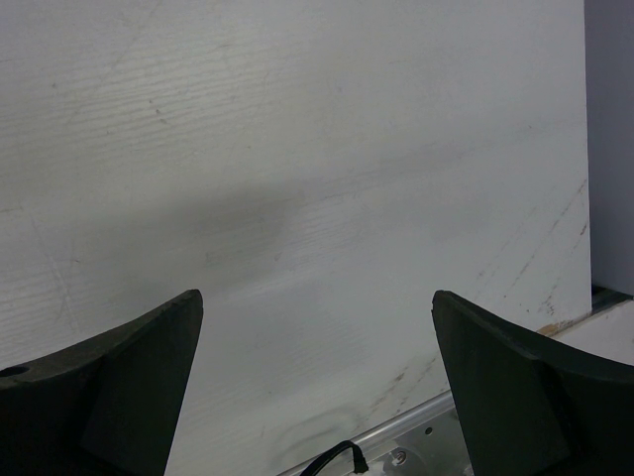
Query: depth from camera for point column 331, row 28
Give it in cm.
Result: Approx. 21.5 centimeters.
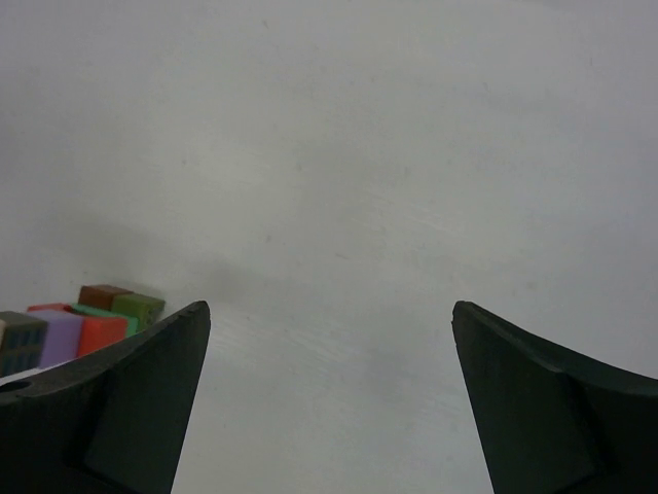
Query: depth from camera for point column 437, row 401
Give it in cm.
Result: Approx. 32.5 centimeters.
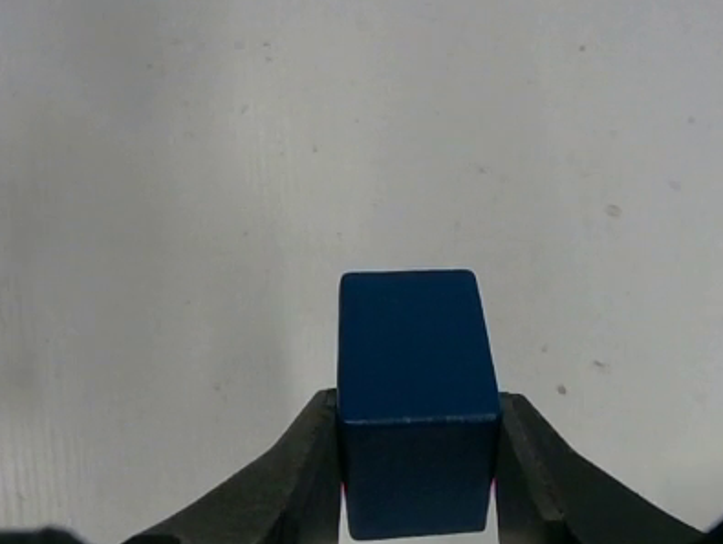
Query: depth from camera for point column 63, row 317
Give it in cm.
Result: Approx. 35.0 centimeters.
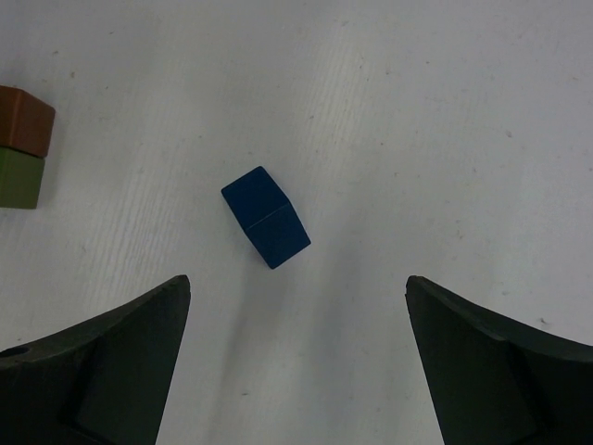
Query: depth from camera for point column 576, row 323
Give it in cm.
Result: Approx. 24.4 centimeters.
